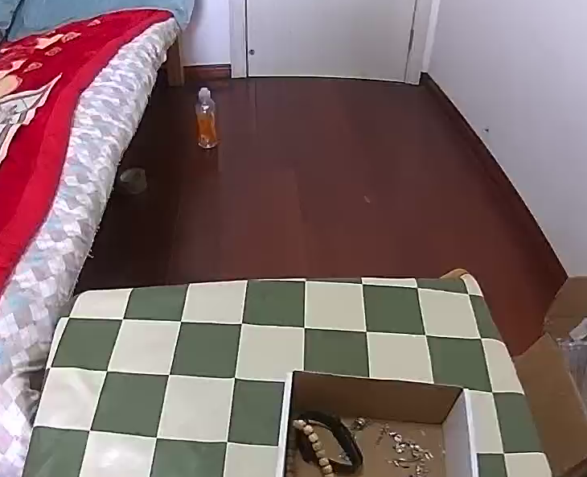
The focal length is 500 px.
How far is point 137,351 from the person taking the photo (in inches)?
22.00

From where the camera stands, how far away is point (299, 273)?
1.331 metres

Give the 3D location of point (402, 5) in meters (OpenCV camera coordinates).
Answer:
(0.531, -1.176, 2.207)

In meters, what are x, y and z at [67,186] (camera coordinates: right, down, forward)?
(-0.398, -0.112, 0.825)

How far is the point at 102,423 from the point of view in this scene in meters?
0.479

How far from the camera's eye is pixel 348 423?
1.620ft

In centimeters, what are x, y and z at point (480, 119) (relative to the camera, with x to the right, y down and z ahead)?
(75.1, -51.9, 188.9)

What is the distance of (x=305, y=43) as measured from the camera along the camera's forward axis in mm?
2337

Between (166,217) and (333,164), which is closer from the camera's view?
(166,217)

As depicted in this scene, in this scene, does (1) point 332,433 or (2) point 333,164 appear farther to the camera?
(2) point 333,164

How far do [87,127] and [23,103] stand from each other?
224mm

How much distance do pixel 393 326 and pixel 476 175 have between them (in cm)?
138.8

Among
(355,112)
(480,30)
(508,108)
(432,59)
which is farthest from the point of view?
(432,59)

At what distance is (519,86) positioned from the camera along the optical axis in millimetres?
1549

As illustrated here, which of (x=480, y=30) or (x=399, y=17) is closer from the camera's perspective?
(x=480, y=30)

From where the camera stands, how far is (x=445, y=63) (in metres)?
2.195

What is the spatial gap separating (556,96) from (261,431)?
4.438ft

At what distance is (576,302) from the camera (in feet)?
3.115

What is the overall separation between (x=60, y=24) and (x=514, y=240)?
185.0 centimetres

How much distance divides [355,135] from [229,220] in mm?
746

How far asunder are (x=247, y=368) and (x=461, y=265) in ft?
3.357

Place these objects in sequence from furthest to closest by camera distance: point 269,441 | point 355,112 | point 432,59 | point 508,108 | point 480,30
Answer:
point 432,59 → point 355,112 → point 480,30 → point 508,108 → point 269,441

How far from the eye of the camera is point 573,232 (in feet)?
4.153
